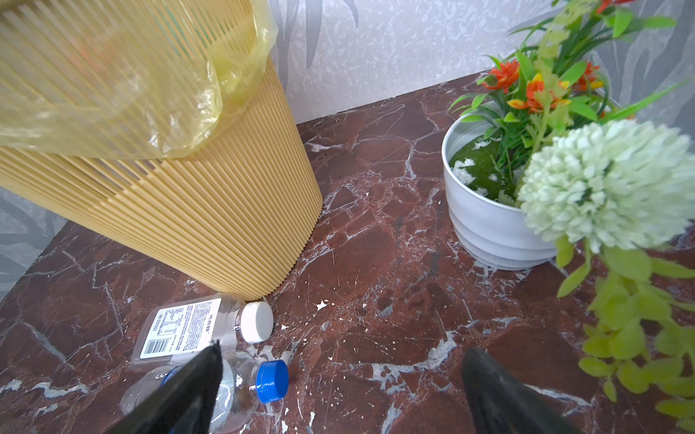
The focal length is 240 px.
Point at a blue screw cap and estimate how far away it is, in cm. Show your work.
Location: (273, 374)
Edges: (255, 384), (289, 378)
Apparent size = √((289 - 255)² + (384 - 378)²) = 35 px
Physical size ≈ 3.0 cm
Depth = focal length · physical size / apparent size = 240 · 3.0 / 35 = 20.6 cm
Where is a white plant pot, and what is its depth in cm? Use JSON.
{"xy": [493, 234], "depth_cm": 19.5}
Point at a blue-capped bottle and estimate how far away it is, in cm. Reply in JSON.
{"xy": [254, 383], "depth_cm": 22.9}
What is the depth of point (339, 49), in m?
0.466
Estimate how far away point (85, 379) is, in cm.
32.8
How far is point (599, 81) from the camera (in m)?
0.165
